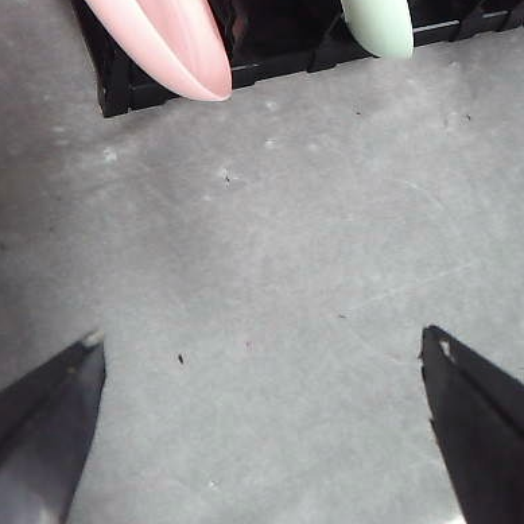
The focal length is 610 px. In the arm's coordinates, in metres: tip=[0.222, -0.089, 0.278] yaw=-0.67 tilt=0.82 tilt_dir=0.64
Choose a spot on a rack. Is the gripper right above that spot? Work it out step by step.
Rack: pixel (270, 7)
Where the gripper would land: (146, 432)
Offset right in the image ≈ 0.065 m
Offset up in the image ≈ 0.298 m
Image right, in the arm's axes = (cos(yaw), sin(yaw)) = (cos(-0.67), sin(-0.67)) = (0.784, -0.621)
Image up, in the arm's axes = (-sin(yaw), cos(yaw)) = (0.621, 0.784)
Move = offset right × image right + offset up × image up = 0.065 × (0.784, -0.621) + 0.298 × (0.621, 0.784) = (0.236, 0.193) m
Target = tip + move = (0.222, -0.089) + (0.236, 0.193) = (0.458, 0.104) m
Distance to move = √(0.236² + 0.193²) = 0.305 m
Lined up (within 0.02 m)? 0.305 ≥ 0.02, so no
